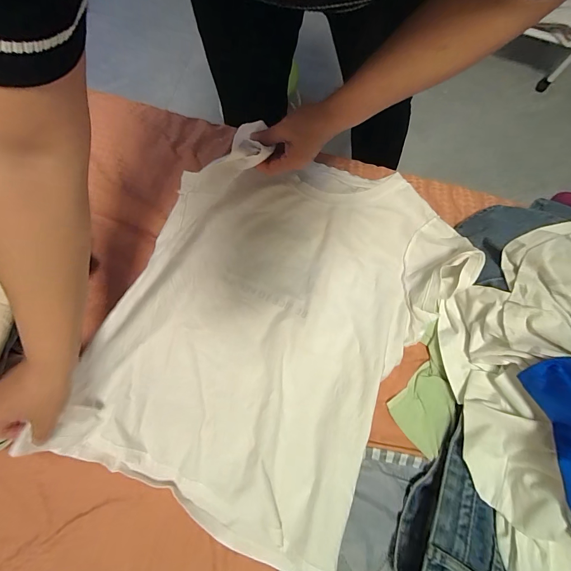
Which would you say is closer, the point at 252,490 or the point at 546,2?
the point at 546,2

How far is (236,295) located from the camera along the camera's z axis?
19.94 inches

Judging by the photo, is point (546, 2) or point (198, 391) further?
point (198, 391)

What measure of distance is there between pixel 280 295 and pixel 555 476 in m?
0.366

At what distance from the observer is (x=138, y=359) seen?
46.6 cm

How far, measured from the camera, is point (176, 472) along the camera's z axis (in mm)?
456

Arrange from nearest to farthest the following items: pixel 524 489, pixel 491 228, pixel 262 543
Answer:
pixel 524 489 → pixel 262 543 → pixel 491 228

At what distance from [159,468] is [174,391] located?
0.102 metres

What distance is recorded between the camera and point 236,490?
43.7 centimetres

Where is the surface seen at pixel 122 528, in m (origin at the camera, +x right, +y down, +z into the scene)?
(-0.218, 0.321, 0.442)

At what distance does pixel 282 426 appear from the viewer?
45.8 cm

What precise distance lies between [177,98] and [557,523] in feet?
4.719

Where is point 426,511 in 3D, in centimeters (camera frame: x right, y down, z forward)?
(18.2, 29.2, 44.6)

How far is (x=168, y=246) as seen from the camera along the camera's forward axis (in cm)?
42.7

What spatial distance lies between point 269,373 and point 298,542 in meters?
0.199

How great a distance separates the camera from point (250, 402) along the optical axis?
46.2cm

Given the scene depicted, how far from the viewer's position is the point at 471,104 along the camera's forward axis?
4.385 ft

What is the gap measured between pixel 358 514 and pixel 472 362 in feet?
0.818

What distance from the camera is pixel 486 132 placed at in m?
1.304

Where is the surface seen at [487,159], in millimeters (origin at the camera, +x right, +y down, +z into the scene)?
(797, -506, 1295)

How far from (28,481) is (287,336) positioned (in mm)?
408

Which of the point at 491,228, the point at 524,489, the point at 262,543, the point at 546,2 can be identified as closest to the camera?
the point at 546,2

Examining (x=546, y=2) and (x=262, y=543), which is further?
(x=262, y=543)
